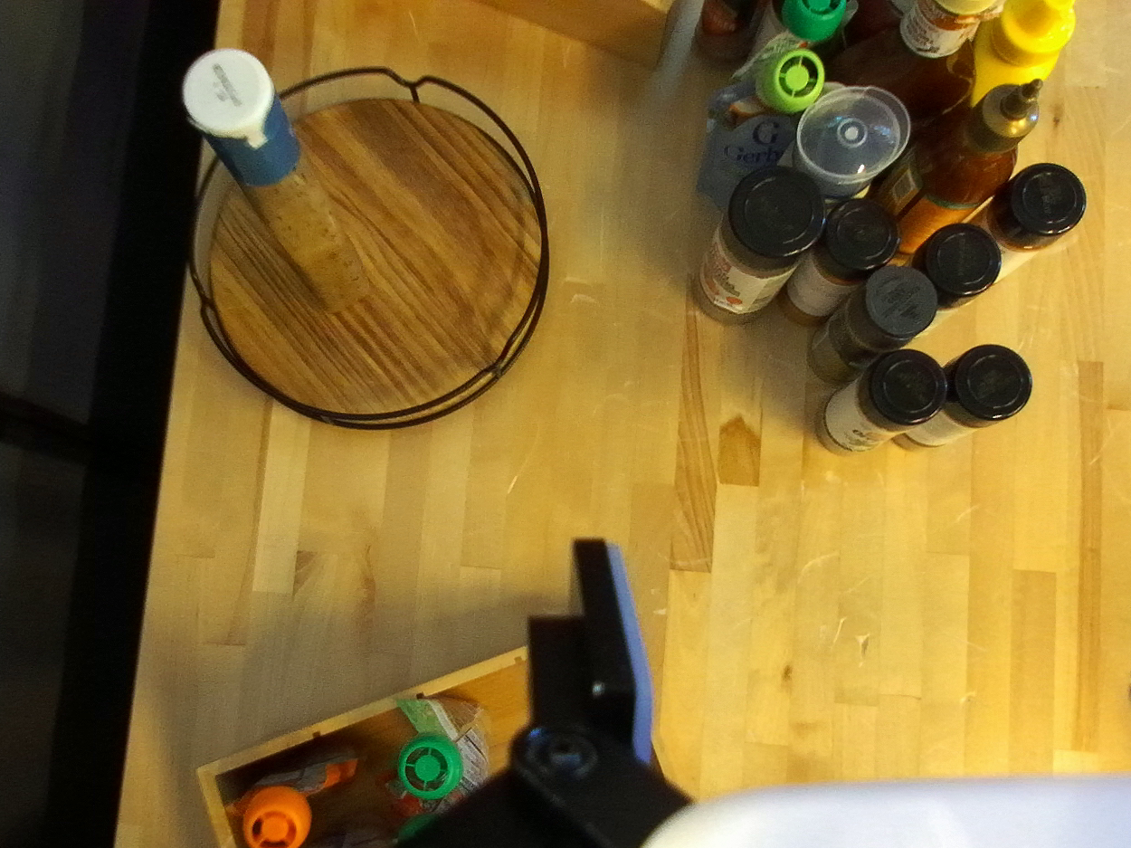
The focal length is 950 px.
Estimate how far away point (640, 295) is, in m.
0.66
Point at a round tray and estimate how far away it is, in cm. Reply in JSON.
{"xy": [391, 361], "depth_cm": 64.0}
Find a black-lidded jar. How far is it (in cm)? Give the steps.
Pixel: (886, 313)
Opposite edges: (847, 298), (892, 349)
Span in pixels = √((892 - 847)² + (349 - 298)²) = 68 px
Real span ≈ 4.0 cm
Distance = focal length × real span / span in pixels = 950 × 4.0 / 68 = 55.9 cm
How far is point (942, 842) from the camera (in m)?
0.07
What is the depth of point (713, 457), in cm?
64.8
